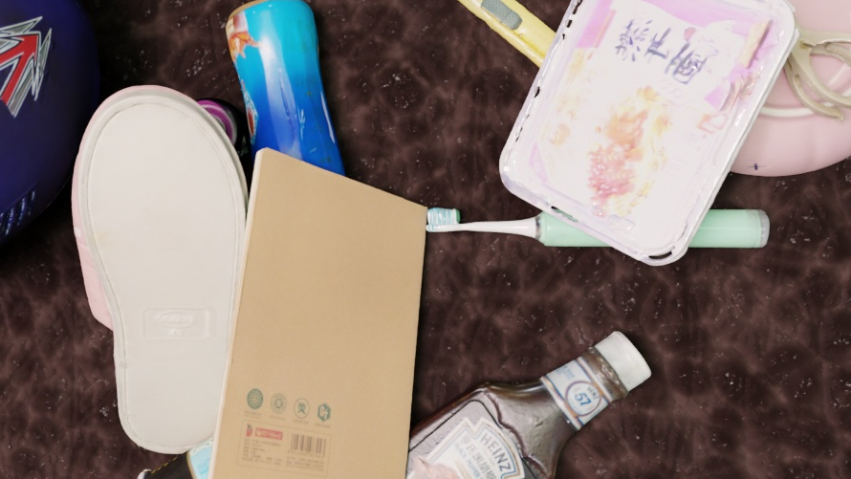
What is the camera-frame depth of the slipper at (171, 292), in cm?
58.8
